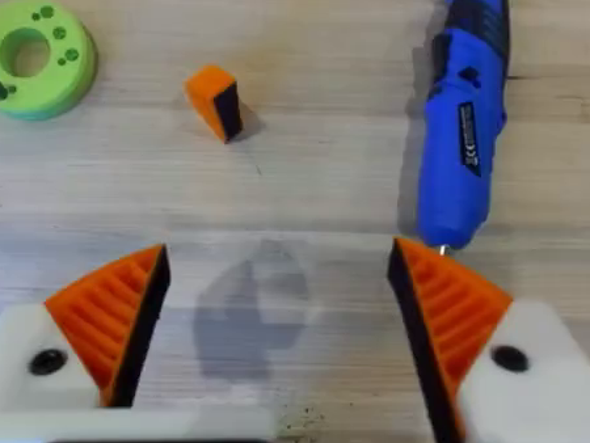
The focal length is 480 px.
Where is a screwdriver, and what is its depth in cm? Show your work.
Position in the image: (471, 45)
Edges: (426, 120), (502, 127)
Span in pixels = √((502 - 426)² + (127 - 120)²) = 76 px
True span ≈ 5.1 cm
Depth = focal length × true span / span in pixels = 480 × 5.1 / 76 = 32.2 cm
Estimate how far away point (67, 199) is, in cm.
35.4
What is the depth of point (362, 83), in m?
0.366
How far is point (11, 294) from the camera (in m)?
0.347
